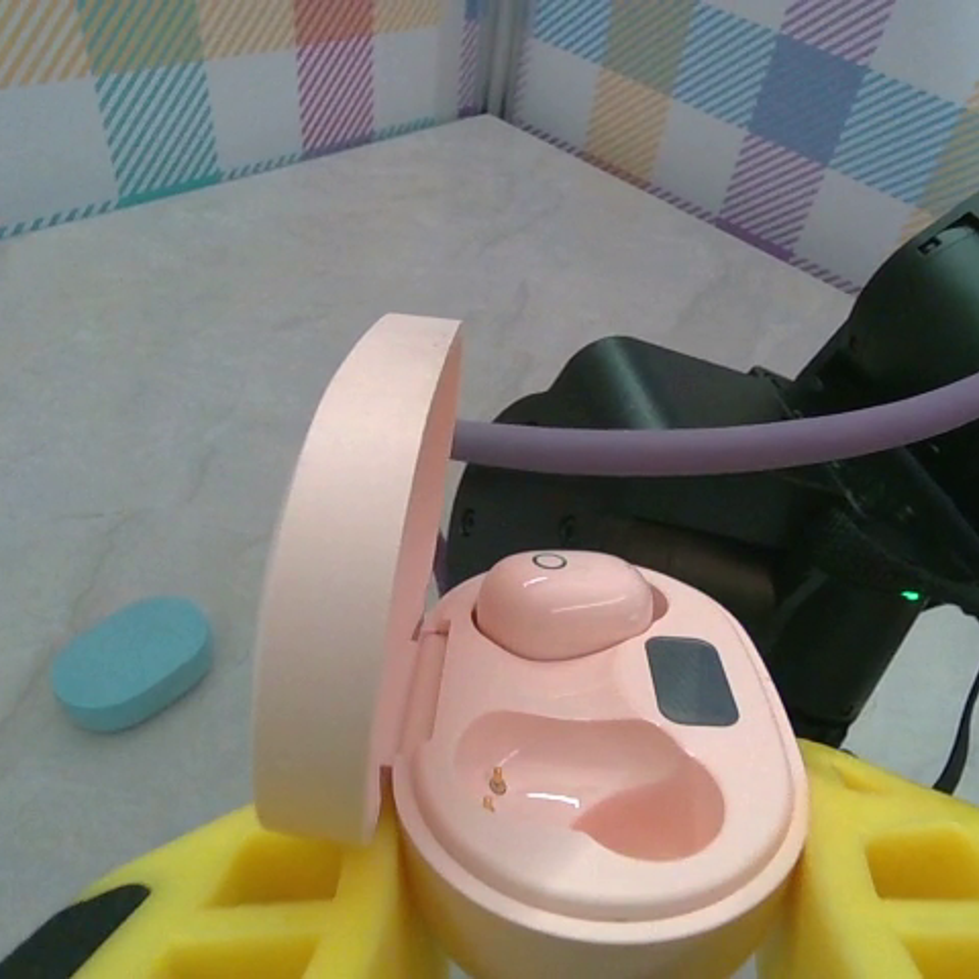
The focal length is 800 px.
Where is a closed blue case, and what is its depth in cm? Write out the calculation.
Pixel: (135, 663)
Edge pixels: (106, 619), (164, 708)
Span in pixels = √((164 − 106)² + (708 − 619)²) = 106 px
Actual span ≈ 4.4 cm
Distance from the camera = focal length × actual span ÷ span in pixels = 800 × 4.4 ÷ 106 = 33.2 cm
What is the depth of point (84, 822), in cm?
29.2
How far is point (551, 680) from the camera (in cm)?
8.3
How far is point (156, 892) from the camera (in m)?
0.060
